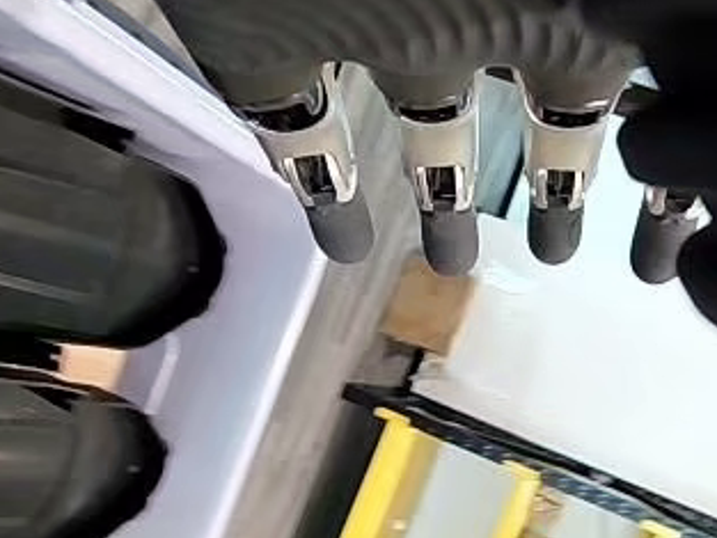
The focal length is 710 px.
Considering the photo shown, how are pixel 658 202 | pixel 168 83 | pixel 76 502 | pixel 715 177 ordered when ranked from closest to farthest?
pixel 715 177
pixel 658 202
pixel 168 83
pixel 76 502

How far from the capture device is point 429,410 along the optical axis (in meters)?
1.453

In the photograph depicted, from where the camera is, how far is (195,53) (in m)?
0.114

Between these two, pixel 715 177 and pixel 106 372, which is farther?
pixel 106 372

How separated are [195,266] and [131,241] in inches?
2.09

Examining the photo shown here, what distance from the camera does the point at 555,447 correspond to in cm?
145.8

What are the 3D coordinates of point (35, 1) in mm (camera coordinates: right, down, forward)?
(-112, -92, 307)

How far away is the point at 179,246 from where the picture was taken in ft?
1.568

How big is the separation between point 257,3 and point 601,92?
61 millimetres

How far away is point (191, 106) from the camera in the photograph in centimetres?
39.0

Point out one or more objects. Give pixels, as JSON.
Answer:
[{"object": "plastic box", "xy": [234, 459]}]

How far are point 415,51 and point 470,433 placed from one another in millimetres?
1406

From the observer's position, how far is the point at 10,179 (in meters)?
0.384

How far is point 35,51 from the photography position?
0.337m

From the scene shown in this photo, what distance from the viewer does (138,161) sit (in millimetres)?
439

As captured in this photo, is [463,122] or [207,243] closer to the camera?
[463,122]

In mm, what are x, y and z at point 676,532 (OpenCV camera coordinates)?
(657, 541, 1347)

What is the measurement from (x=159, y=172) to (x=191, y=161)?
0.020 metres
